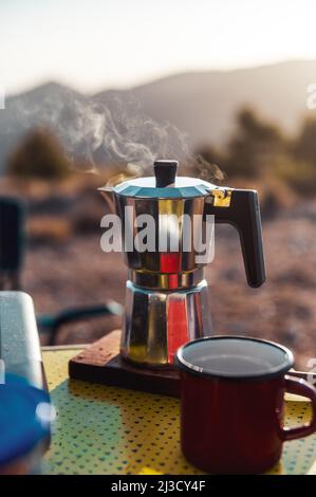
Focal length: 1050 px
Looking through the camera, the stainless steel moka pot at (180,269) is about one hundred one centimetres away.
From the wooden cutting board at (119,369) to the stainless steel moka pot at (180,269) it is twelve centimetres.
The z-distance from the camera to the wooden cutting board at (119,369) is one hundred three centimetres.
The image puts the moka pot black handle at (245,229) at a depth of one hundred centimetres.
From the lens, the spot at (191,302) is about one hundred three centimetres away.
